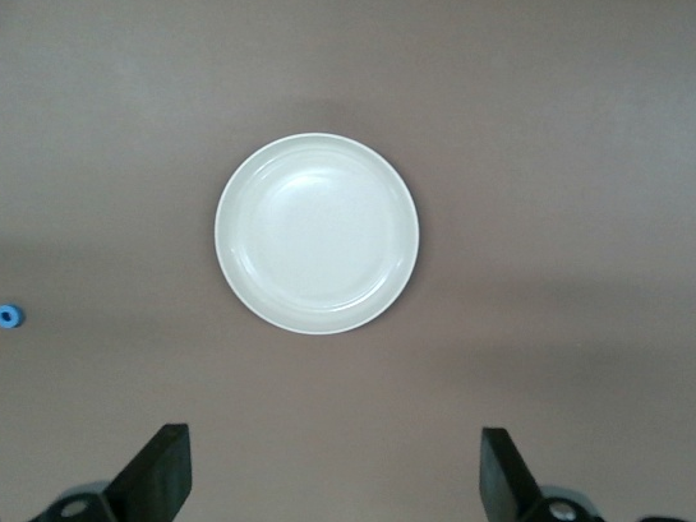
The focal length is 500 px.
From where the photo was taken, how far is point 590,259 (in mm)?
496

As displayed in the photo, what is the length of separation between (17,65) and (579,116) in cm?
55.5

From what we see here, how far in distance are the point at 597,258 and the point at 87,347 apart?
0.550 meters

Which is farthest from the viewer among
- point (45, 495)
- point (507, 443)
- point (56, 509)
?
point (45, 495)

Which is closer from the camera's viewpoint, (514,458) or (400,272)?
(514,458)

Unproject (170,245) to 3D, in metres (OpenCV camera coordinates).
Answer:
(-0.184, -0.016, 0.521)

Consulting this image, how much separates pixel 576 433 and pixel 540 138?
32.2cm

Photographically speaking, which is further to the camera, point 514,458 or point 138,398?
point 138,398

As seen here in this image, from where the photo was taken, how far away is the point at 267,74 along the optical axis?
0.484 meters

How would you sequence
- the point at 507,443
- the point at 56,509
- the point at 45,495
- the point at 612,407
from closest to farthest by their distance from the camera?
1. the point at 56,509
2. the point at 507,443
3. the point at 612,407
4. the point at 45,495

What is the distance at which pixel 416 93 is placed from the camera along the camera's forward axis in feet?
1.569

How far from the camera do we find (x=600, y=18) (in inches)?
17.90

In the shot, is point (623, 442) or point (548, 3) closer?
point (548, 3)

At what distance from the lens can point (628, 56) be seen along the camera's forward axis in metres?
0.459

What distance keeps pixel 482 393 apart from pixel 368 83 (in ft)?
1.130

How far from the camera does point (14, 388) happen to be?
0.562m

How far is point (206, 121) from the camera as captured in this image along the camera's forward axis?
0.496 metres

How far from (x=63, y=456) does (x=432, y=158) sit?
0.527 meters

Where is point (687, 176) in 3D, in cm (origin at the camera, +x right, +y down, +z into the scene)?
(34.1, -8.5, 47.5)

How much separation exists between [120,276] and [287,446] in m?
0.258

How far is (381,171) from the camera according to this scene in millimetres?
477

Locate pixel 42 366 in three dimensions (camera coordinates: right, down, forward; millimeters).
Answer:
(-334, 116, 555)

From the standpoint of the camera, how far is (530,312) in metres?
0.510
